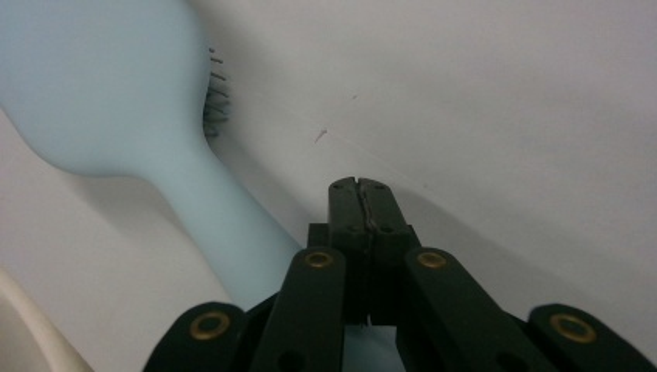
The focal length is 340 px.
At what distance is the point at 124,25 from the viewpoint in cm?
11.1

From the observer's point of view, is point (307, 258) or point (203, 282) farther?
point (203, 282)

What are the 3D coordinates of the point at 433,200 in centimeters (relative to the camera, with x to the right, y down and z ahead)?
(3.5, 0.5, 11.3)

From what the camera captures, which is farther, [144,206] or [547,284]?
[144,206]

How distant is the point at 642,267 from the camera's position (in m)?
0.097

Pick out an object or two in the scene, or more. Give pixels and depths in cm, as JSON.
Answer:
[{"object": "brush handle", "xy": [225, 225], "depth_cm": 9.9}]

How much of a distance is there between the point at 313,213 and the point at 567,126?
0.089 metres

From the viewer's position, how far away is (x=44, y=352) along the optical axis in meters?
0.130

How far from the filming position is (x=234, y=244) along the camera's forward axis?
0.097 meters

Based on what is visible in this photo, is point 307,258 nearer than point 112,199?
Yes

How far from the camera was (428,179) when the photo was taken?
0.115m

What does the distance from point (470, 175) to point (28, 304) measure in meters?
0.180

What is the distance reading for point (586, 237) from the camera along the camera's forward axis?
101mm

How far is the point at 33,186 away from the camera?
150 mm

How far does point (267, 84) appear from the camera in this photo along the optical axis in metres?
0.137

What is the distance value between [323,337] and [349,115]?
91mm

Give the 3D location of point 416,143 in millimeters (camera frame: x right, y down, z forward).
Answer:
(31, -15, 119)

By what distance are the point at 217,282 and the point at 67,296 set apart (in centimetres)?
6.6
